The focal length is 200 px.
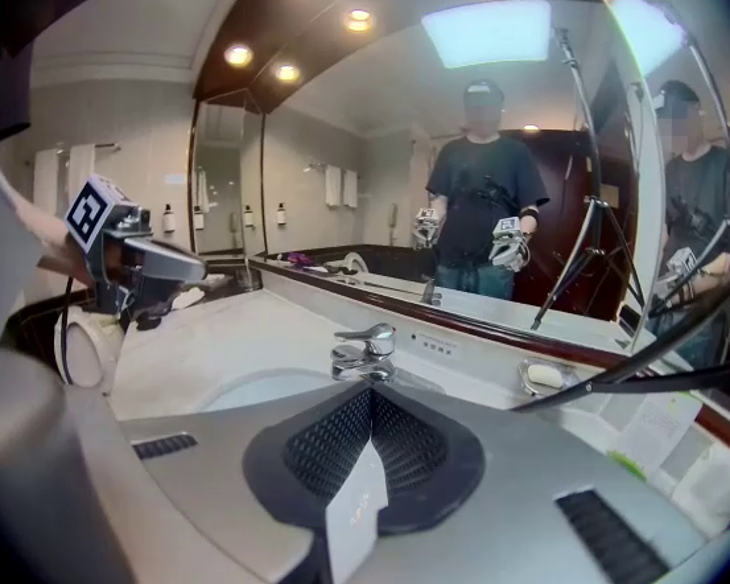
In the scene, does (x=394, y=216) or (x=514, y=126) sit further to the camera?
(x=394, y=216)

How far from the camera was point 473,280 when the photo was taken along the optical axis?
88.5 cm

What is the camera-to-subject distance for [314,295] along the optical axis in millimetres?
643

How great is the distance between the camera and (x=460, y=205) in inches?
32.23

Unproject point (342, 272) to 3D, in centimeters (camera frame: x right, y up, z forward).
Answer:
(-14.6, 12.3, 128.4)

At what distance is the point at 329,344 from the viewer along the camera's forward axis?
509 mm

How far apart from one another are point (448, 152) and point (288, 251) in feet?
4.39

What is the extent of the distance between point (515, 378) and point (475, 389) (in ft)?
0.26

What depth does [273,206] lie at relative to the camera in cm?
137.3

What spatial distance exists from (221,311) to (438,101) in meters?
2.09

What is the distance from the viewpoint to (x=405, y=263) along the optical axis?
199.2 cm

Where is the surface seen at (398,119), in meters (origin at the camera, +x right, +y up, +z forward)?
(0.305, 1.664, 1.531)

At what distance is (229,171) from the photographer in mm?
1112

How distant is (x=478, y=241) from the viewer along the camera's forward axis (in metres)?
0.81

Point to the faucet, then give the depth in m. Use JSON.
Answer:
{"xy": [366, 352], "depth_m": 0.364}

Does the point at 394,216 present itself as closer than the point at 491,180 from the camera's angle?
No

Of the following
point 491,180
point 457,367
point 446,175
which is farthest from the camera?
point 446,175

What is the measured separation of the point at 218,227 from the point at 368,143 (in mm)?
1679
